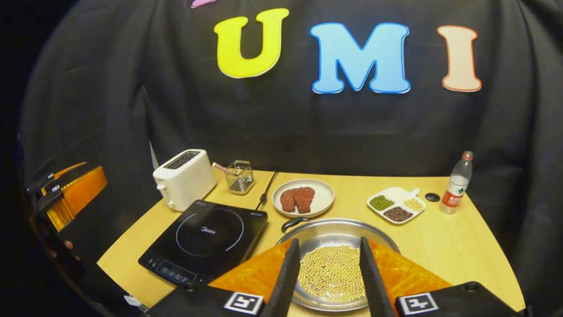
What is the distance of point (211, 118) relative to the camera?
2.919 ft

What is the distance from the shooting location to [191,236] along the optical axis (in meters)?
0.482

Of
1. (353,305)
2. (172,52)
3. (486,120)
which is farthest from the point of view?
(172,52)

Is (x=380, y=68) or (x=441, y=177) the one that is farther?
(x=441, y=177)

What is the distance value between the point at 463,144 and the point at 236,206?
33.88 inches

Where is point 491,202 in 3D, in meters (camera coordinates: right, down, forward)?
(0.915, 0.244, 0.578)

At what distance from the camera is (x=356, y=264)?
405 millimetres

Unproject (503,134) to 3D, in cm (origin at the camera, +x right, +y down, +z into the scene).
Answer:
(84.2, -10.5, 47.7)

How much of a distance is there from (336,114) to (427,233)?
20.70 inches

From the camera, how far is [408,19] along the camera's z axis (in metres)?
0.472

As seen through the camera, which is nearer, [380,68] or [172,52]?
[380,68]

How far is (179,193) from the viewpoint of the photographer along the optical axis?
2.049 ft

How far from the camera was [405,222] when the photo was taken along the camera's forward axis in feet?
1.561

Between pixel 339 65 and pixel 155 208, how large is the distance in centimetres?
87.9

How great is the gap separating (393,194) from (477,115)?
477 mm

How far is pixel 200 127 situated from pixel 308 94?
0.528 m

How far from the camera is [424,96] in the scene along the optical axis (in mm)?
570

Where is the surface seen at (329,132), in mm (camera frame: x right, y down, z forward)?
(171, -108, 744)

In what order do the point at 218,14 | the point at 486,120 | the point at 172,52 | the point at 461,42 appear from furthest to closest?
the point at 172,52
the point at 218,14
the point at 486,120
the point at 461,42

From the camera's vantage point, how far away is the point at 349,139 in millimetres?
730

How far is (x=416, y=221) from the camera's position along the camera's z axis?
1.577ft

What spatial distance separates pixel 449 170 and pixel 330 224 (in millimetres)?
565
